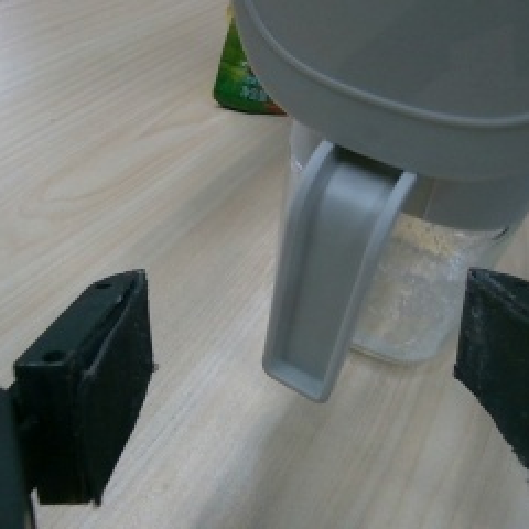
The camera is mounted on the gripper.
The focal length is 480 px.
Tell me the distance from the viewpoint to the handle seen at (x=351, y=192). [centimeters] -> It's roughly 10.4 cm from the lens.
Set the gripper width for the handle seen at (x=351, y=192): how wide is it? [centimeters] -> That'd be about 2.2 cm.
